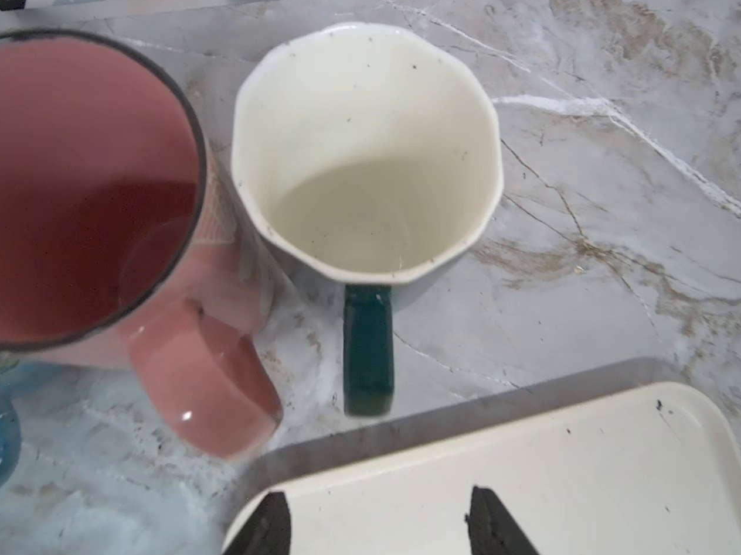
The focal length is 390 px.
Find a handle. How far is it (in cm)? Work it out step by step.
Pixel: (368, 325)
Edge pixels: (343, 350), (392, 350)
Size in pixels = 392 - 343 = 49 px
Physical size: about 1.5 cm
Distance from the camera = focal length * physical size / size in pixels = 390 * 1.5 / 49 = 11.9 cm
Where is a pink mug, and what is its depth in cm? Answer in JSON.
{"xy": [47, 191], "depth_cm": 13.7}
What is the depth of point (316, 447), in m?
0.205
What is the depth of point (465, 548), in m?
0.198
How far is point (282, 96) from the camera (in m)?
0.129
